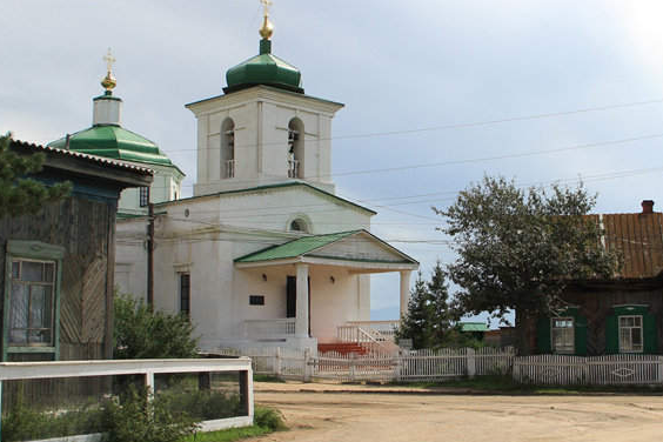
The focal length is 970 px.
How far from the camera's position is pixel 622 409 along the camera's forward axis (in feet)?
63.4

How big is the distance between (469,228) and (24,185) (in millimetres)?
20307

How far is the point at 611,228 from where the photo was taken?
32.3 m

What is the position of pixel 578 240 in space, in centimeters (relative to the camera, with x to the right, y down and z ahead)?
(719, 56, 2793)

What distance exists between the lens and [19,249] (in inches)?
545

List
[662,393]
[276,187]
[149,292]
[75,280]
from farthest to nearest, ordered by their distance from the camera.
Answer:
[276,187]
[149,292]
[662,393]
[75,280]

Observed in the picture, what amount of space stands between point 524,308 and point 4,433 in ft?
62.8

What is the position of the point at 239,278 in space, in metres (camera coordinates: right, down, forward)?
(-3.42, 2.12, 35.82)

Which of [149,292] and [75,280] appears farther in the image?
[149,292]

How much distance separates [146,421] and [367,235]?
75.9 ft

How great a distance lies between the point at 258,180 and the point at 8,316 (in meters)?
24.7

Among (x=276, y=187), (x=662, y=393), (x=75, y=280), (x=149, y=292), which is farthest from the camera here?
(x=276, y=187)

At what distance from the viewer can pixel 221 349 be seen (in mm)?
34333

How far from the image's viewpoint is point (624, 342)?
30147mm

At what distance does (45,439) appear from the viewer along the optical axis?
37.0 feet

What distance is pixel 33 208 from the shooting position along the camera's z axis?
31.2 feet

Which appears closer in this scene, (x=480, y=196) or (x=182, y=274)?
(x=480, y=196)

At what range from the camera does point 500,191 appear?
28.5 meters

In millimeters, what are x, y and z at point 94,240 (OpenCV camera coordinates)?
(-3704, 304, 15160)

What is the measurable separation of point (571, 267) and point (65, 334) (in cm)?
1669

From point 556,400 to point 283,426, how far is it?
891cm

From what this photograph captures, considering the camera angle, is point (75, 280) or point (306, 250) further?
point (306, 250)

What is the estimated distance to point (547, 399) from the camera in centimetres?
2268
